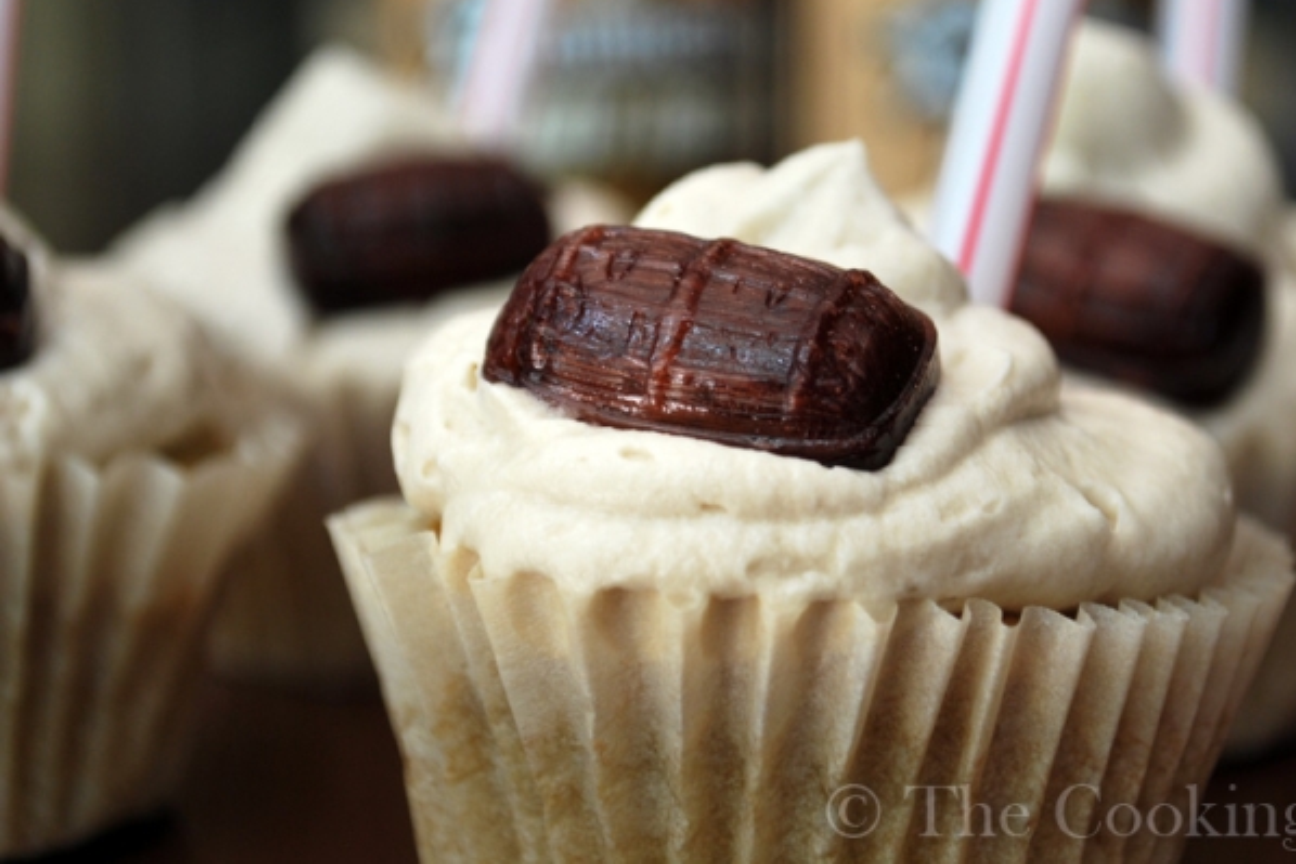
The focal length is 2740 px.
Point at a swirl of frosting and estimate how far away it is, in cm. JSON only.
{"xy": [815, 522], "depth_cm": 18.5}
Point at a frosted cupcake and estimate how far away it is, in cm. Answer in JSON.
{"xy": [794, 555], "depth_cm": 18.4}
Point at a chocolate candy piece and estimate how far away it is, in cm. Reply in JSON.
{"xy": [718, 345], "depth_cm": 18.9}
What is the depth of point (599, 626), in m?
0.19
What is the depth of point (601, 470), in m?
0.19
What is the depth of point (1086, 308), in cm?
25.2
